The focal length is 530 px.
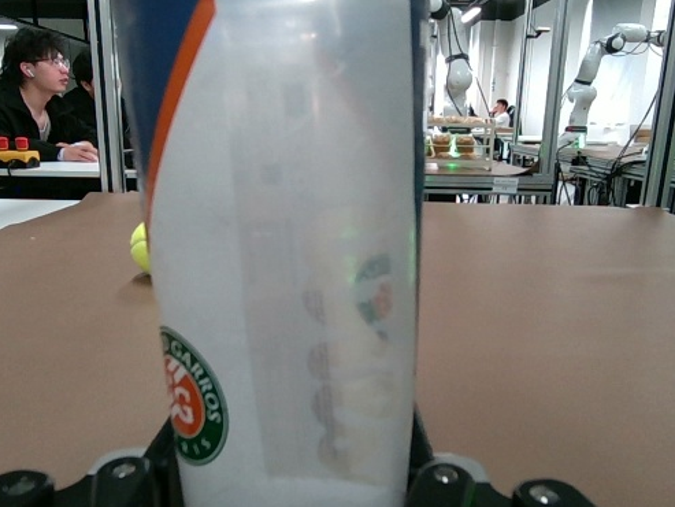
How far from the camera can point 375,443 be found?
0.113 m

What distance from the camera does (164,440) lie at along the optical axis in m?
0.130

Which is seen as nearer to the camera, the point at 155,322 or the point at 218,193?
the point at 218,193

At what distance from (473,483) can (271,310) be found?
0.059 meters

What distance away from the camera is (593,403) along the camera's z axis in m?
0.343

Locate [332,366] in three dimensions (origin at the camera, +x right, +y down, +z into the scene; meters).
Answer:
(-0.001, 0.022, 0.105)

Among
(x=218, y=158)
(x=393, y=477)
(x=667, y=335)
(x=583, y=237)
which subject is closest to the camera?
(x=218, y=158)

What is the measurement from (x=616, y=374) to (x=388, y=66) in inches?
14.30

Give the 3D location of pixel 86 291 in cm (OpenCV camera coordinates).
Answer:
(-25.6, 3.8, 53.7)

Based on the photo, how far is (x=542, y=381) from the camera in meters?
0.370

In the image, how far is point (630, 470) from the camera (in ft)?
0.913

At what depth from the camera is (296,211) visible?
97 millimetres

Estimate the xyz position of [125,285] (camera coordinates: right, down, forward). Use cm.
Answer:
(-22.5, 3.4, 55.9)

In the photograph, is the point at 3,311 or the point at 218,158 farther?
the point at 3,311

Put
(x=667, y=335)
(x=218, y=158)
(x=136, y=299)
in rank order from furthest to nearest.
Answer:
(x=136, y=299), (x=667, y=335), (x=218, y=158)

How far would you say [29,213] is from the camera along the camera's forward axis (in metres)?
0.973

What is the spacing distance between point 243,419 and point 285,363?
15mm

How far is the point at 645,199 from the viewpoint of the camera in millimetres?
1136

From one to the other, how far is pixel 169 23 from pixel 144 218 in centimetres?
3.9

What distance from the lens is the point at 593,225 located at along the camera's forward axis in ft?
3.012

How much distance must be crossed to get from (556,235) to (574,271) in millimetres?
223

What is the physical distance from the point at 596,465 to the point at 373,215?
0.253 m

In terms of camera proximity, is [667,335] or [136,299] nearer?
[667,335]
